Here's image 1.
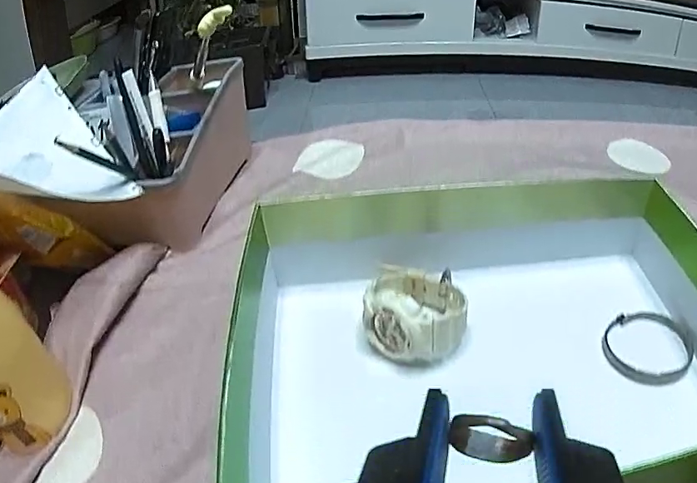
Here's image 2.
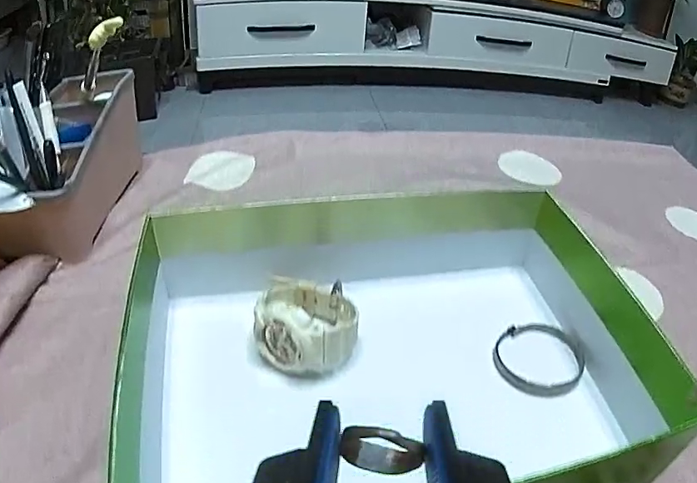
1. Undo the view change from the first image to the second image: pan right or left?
left
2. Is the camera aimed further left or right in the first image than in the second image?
left
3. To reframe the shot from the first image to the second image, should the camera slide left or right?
right
